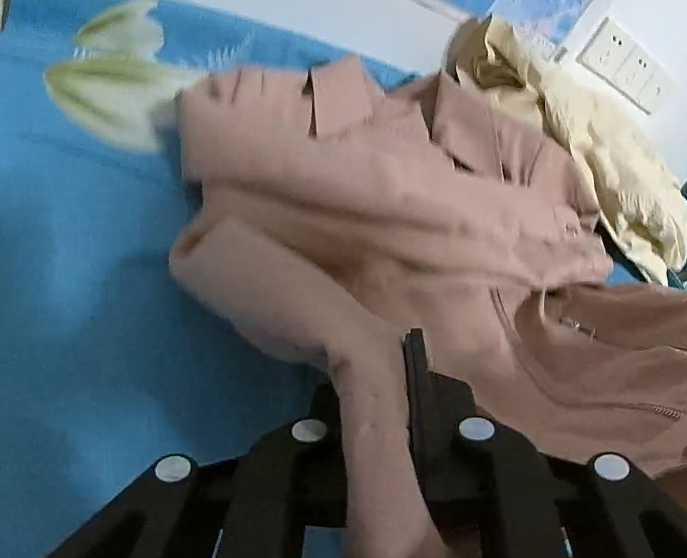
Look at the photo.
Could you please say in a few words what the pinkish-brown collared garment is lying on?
A blue patterned cloth surface
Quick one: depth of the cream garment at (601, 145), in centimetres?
45.6
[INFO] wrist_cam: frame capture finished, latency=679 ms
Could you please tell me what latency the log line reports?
679 ms
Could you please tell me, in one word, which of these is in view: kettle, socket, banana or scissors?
Socket
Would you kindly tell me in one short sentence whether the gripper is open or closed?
The gripper is closed on a piece of pinkish-brown fabric.
